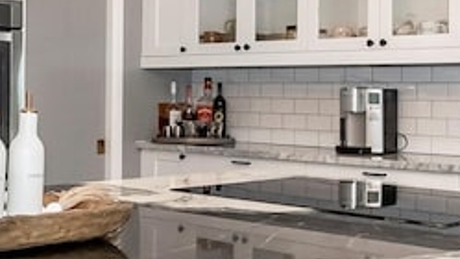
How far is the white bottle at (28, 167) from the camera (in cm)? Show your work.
Opposite edges: (29, 107), (24, 215)
Physical span ≈ 17.9 cm
Span in pixels = √((29 − 24)² + (215 − 107)²) = 108 px
Focal length ≈ 970 px
Depth = focal length × physical span / span in pixels = 970 × 17.9 / 108 = 160.8 cm
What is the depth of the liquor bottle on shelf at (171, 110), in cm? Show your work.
Opposite edges: (174, 80), (169, 139)
Physical span ≈ 31.6 cm
Span in pixels = √((174 − 169)² + (139 − 80)²) = 59 px
Depth = focal length × physical span / span in pixels = 970 × 31.6 / 59 = 519.5 cm
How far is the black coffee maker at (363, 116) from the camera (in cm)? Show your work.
Opposite edges: (368, 86), (368, 155)
Physical span ≈ 30.7 cm
Span in pixels = 155 − 86 = 69 px
Depth = focal length × physical span / span in pixels = 970 × 30.7 / 69 = 431.6 cm
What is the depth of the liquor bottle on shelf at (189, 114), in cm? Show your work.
Opposite edges: (188, 84), (190, 137)
Physical span ≈ 28.9 cm
Span in pixels = √((190 − 188)² + (137 − 84)²) = 53 px
Depth = focal length × physical span / span in pixels = 970 × 28.9 / 53 = 528.9 cm
